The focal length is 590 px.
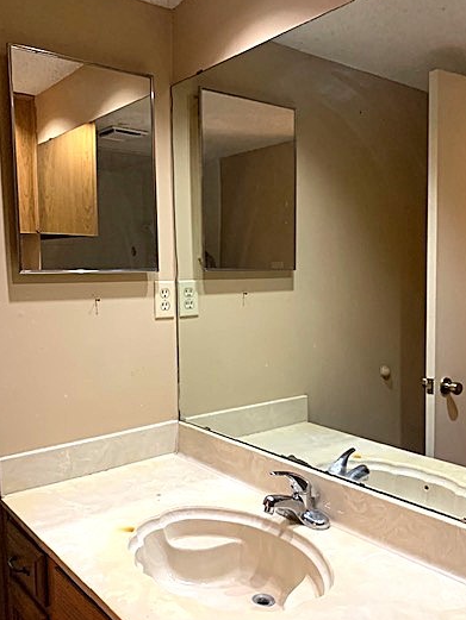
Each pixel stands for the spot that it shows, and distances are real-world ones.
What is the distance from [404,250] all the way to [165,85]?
98 centimetres

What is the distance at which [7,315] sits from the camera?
162cm

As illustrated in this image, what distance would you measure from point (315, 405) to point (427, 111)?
2.81 feet

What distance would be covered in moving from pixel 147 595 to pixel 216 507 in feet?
1.46

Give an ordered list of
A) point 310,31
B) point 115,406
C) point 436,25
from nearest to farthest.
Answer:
point 436,25 → point 310,31 → point 115,406

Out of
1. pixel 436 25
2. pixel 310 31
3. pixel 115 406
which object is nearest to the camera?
pixel 436 25

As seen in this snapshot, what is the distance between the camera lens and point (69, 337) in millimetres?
1732

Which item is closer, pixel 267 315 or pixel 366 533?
pixel 366 533

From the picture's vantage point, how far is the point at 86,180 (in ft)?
5.70

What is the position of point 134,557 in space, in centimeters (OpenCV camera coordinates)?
(-22, 54, 127)

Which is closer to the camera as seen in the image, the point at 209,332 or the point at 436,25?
the point at 436,25

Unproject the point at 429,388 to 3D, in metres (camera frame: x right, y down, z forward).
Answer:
(0.46, 0.18, 1.37)

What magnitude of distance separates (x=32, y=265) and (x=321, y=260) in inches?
32.1

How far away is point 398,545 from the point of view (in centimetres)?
125

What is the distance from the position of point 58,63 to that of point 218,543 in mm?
1370

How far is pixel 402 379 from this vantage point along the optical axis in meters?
1.46

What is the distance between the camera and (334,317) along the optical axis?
1699mm

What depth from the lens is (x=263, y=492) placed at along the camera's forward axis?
161 centimetres

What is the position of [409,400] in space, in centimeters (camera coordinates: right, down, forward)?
(43, 22, 143)

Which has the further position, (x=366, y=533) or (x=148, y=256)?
(x=148, y=256)

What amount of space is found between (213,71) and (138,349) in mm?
884

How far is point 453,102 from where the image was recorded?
4.18 feet

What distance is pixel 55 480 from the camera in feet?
5.56
